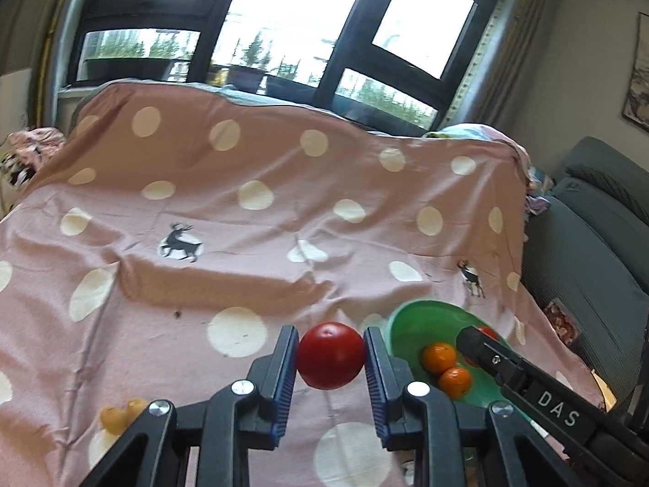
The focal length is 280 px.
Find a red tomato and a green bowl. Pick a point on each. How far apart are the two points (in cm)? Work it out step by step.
Red tomato: pixel (331, 356), depth: about 10.6 cm
Green bowl: pixel (414, 320), depth: about 33.9 cm
Offset in the image plane: about 10.7 cm
Depth offset = 33.9 - 10.6 = 23.3 cm
Straight-line distance = sqrt(offset in the image plane^2 + depth offset^2) = sqrt(10.7^2 + 23.3^2) = 25.6 cm
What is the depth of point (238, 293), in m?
0.324
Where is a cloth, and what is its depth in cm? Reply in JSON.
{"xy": [242, 240], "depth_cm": 42.4}
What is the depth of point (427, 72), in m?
1.143
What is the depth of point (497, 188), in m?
0.616
